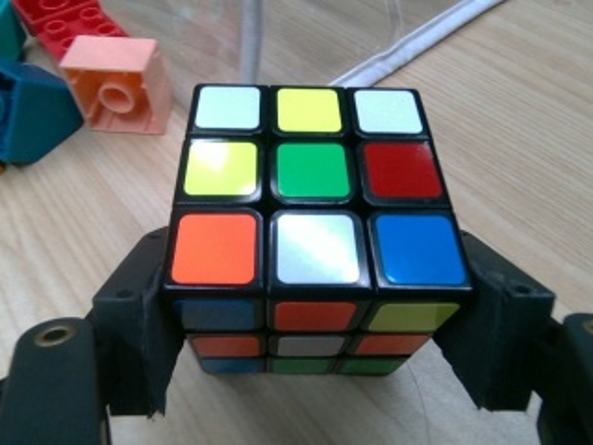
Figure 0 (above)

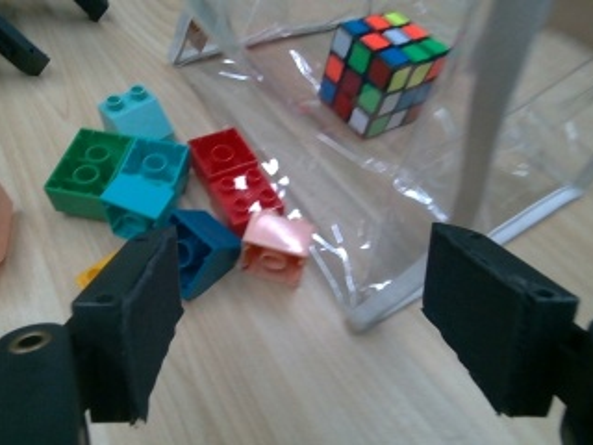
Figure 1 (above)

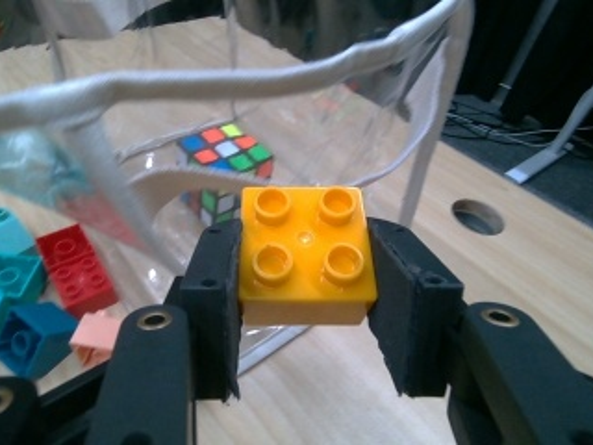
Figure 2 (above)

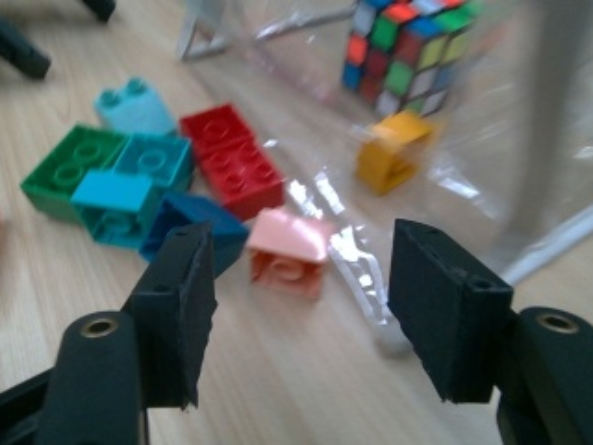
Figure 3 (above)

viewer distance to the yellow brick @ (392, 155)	19.6 centimetres
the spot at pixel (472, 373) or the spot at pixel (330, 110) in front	the spot at pixel (472, 373)
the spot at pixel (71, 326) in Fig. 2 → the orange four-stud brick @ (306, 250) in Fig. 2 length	19.9 centimetres
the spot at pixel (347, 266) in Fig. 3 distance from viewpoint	19.0 centimetres
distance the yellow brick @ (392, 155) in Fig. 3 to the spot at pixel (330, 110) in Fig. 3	7.8 centimetres
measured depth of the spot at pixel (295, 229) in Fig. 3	16.1 centimetres
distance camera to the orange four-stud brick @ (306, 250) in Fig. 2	10.0 centimetres
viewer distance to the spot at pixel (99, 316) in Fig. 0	6.2 centimetres
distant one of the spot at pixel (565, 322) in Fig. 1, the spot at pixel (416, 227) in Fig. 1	the spot at pixel (416, 227) in Fig. 1
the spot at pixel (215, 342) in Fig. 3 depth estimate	16.4 centimetres
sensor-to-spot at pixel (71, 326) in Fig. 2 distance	23.2 centimetres
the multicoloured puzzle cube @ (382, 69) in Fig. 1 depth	24.9 centimetres
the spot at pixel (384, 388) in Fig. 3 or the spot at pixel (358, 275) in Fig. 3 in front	the spot at pixel (384, 388) in Fig. 3
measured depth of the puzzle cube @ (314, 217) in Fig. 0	7.2 centimetres
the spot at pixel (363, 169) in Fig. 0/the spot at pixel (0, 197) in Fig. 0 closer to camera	the spot at pixel (363, 169) in Fig. 0
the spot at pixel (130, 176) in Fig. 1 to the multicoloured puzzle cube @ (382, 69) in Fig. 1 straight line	16.1 centimetres
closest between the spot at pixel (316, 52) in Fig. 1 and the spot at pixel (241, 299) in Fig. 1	the spot at pixel (241, 299) in Fig. 1
